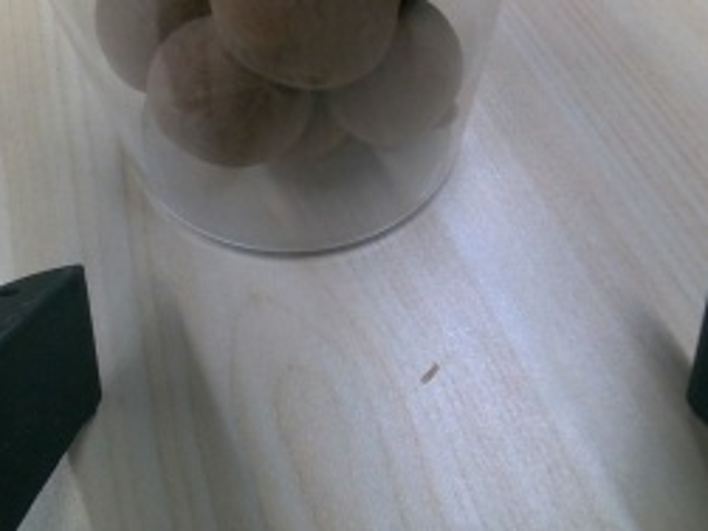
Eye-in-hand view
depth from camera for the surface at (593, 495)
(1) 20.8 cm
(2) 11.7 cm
2
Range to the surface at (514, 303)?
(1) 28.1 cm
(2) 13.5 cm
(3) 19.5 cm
2
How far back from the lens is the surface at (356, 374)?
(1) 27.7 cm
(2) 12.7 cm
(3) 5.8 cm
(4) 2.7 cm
2
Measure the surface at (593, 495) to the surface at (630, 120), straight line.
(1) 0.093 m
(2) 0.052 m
1
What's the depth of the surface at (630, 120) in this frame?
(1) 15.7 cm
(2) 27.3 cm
1
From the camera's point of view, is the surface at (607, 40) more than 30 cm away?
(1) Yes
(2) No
2
